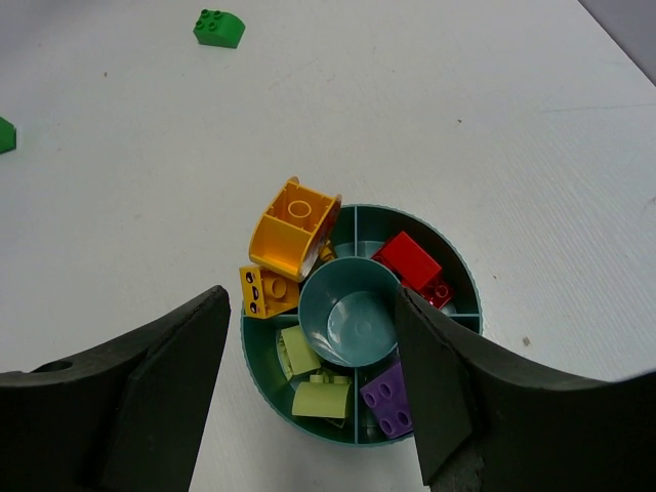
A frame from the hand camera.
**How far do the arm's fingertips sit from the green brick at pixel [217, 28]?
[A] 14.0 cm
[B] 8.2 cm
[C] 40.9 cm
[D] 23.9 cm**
C

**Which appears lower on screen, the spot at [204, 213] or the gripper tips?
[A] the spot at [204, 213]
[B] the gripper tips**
B

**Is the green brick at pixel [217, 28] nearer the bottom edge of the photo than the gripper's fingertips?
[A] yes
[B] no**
B

